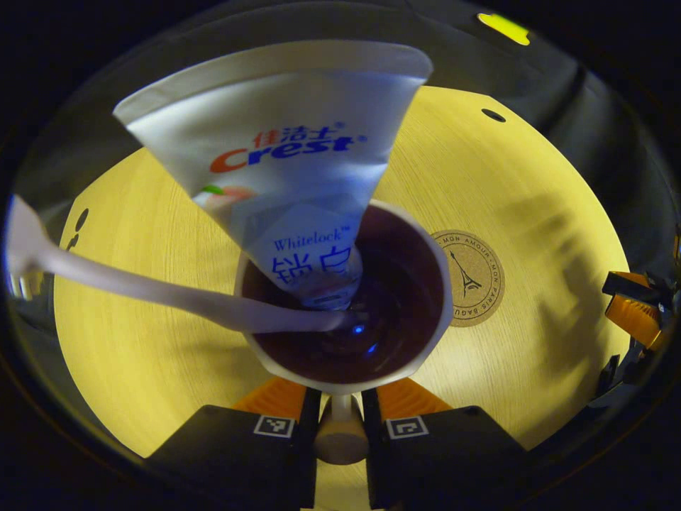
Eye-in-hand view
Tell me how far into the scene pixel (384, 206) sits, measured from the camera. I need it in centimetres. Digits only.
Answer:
8.4
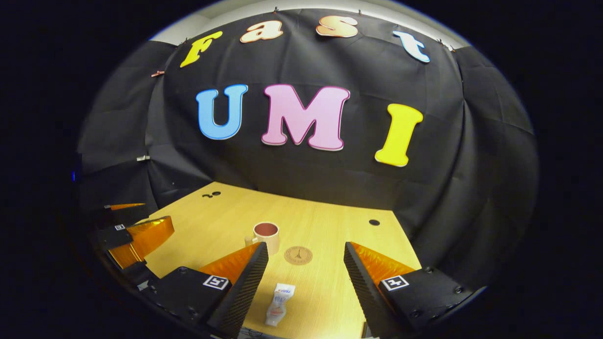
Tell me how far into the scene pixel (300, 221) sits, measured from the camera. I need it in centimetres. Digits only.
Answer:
61.2
